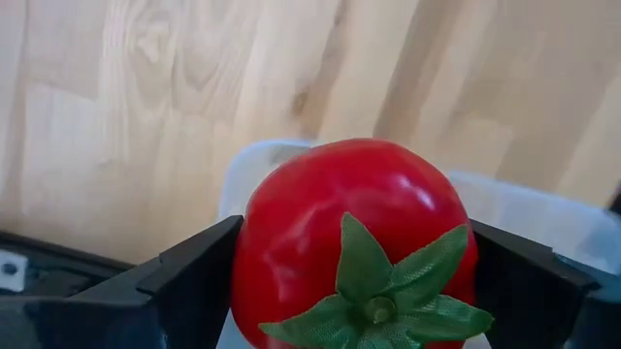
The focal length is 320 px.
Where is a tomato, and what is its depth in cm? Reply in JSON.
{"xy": [354, 233], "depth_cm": 6.6}
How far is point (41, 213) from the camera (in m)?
0.236
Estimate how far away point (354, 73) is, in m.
0.206
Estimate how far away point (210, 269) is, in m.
0.081
